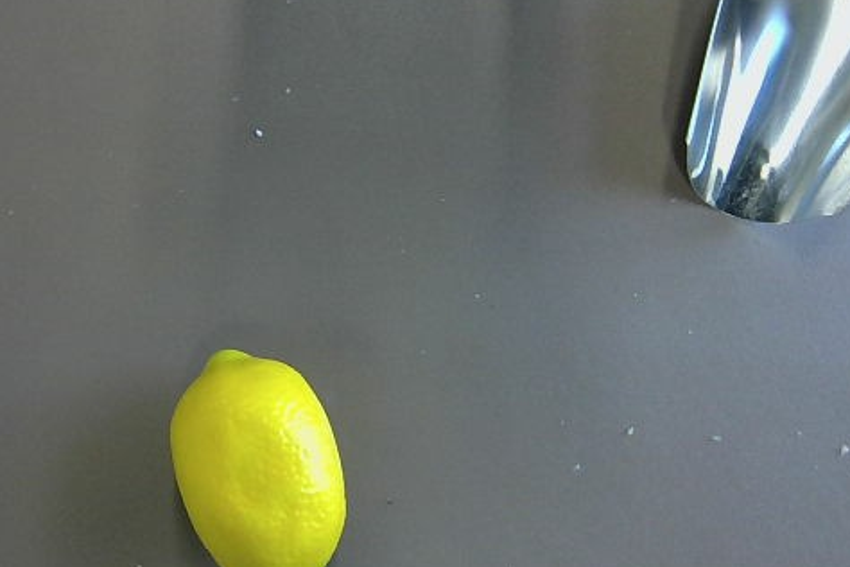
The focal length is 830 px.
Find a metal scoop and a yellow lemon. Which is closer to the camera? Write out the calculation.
Metal scoop: at (780, 131), depth ~ 34.3 cm
Yellow lemon: at (251, 433), depth ~ 29.6 cm
Depths: 29.6 < 34.3
Closer: yellow lemon
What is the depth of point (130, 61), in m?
0.38
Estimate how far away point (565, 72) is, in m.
0.37
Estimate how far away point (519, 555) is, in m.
0.34
